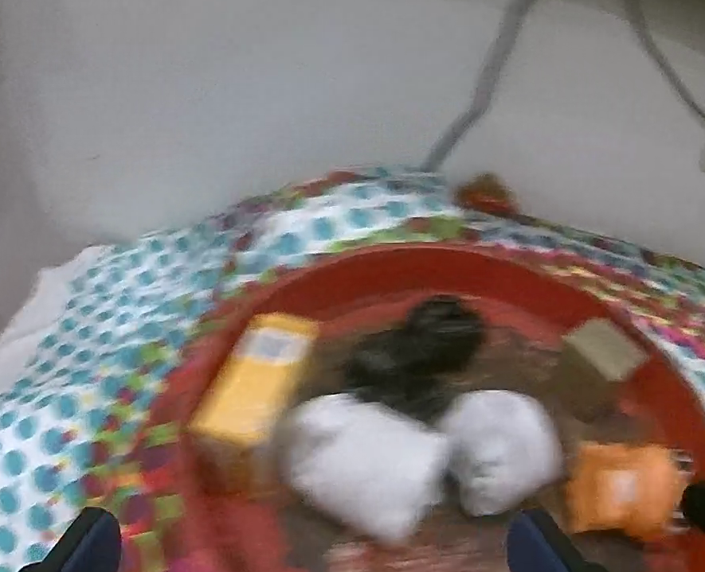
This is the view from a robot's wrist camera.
What depth would a depth sensor at the camera report for pixel (601, 114) (meters)? Number only. Answer: 0.432
depth from camera for pixel (39, 307)
Give it in meters. Number only. Answer: 0.555
Is pixel (64, 16) farther from the camera than pixel (571, 445), or is it the other way around? Answer: pixel (64, 16)
What's the depth to pixel (151, 74) (meters)? Number only. Answer: 0.519
So how far away from us is pixel (248, 17) in this picture (meters)? Number only. Answer: 0.461
What's the distance from my viewpoint to pixel (4, 196) (meters)? Number only. Answer: 0.684
How far do you reckon pixel (571, 445) is from pixel (64, 16) (meters)? Number only. Answer: 0.705
